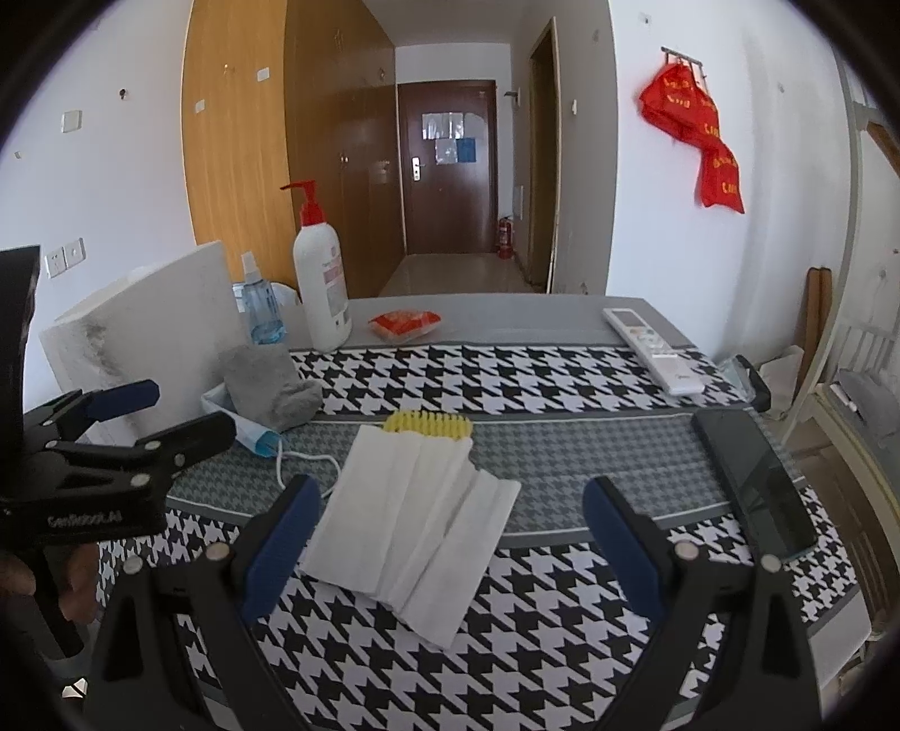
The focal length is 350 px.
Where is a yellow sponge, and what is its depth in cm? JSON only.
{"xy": [426, 422], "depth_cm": 25.5}
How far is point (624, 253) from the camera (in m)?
1.148
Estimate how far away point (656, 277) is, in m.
1.185
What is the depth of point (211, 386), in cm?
27.1
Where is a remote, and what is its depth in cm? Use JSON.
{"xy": [670, 369], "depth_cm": 30.1}
